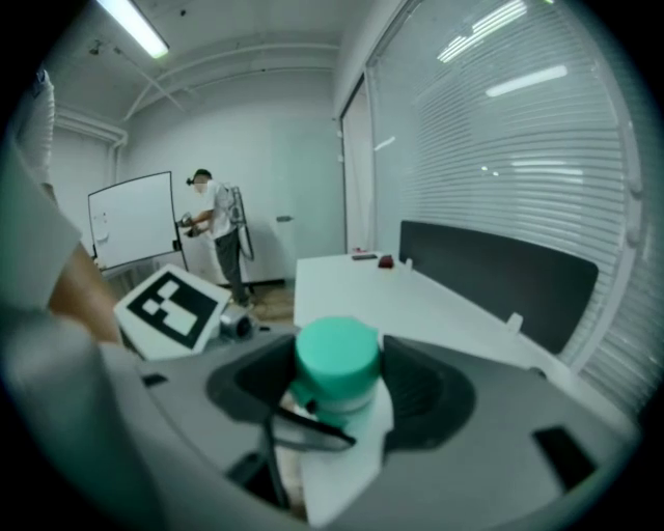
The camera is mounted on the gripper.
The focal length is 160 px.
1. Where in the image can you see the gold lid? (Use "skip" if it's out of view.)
skip
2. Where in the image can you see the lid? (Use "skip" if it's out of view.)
<337, 357>
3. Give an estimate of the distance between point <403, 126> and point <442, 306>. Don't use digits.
ninety-three centimetres
